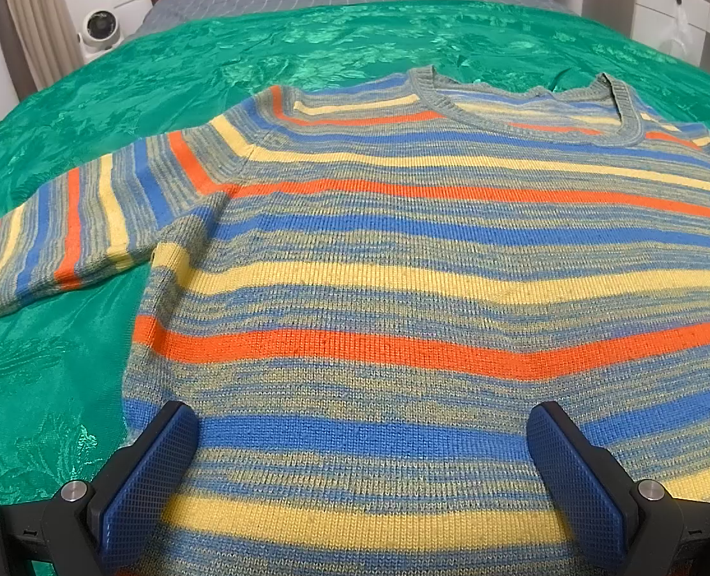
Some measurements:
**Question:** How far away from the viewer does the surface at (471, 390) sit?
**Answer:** ~4 in

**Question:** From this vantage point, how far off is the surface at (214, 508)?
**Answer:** ~3 in

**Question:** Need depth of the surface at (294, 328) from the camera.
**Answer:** ~4 in

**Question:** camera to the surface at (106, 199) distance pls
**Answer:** ~7 in

